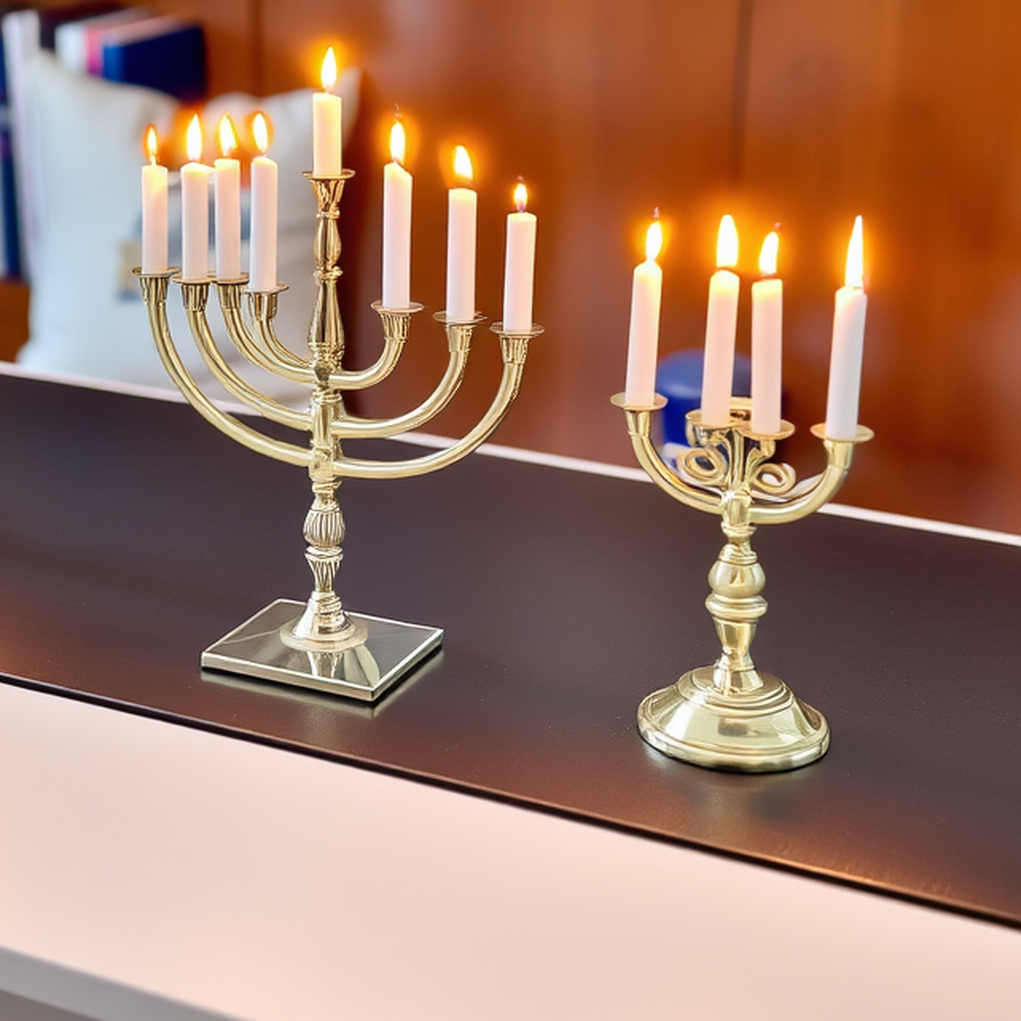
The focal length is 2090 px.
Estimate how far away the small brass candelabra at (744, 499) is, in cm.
118.1
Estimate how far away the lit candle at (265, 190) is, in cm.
123.6
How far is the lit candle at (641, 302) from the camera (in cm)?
113.9
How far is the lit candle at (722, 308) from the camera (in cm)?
110.4
